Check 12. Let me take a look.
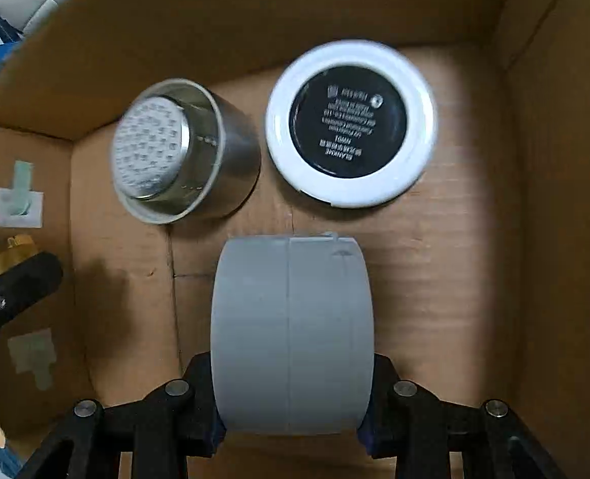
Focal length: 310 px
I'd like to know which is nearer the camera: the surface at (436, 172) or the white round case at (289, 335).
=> the white round case at (289, 335)
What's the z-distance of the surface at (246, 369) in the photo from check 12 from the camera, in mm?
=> around 77 mm
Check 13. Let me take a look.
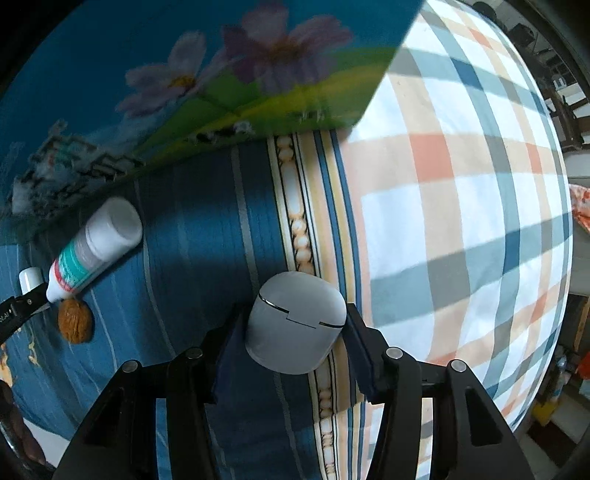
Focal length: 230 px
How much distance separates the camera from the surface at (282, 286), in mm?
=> around 105 mm
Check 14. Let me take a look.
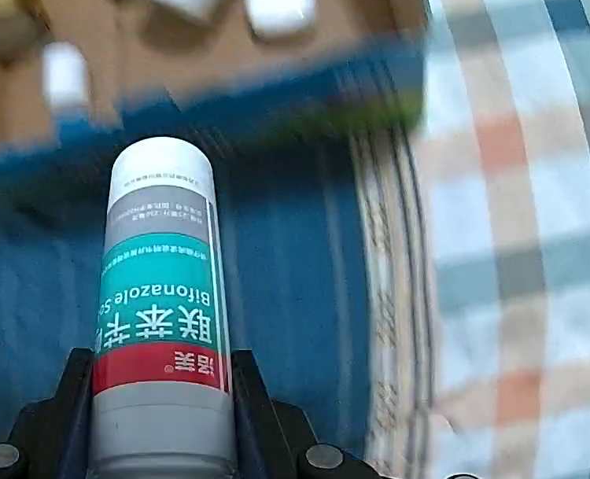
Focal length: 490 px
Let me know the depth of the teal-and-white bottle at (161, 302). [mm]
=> around 105 mm
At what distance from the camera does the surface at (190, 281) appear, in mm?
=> around 112 mm
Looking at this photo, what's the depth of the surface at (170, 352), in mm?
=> around 99 mm
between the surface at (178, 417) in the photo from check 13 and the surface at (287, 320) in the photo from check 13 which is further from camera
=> the surface at (287, 320) in the photo from check 13
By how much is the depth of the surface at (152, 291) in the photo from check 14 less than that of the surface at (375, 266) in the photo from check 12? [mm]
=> 43 mm
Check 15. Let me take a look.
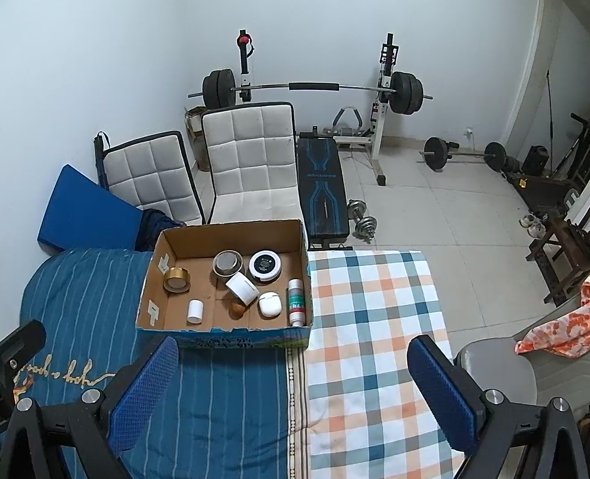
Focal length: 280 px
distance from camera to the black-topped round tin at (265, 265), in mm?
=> around 530 mm
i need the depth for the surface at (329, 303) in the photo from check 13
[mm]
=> around 104 mm
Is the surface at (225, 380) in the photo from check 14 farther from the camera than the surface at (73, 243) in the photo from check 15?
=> no
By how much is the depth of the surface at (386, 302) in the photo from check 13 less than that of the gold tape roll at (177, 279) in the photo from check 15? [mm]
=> 368 mm
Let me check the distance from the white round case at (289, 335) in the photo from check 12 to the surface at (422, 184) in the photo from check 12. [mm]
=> around 102 mm
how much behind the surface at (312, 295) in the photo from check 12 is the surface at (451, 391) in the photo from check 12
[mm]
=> around 54 mm
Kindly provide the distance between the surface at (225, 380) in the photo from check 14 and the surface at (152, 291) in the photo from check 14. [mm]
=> around 26 mm
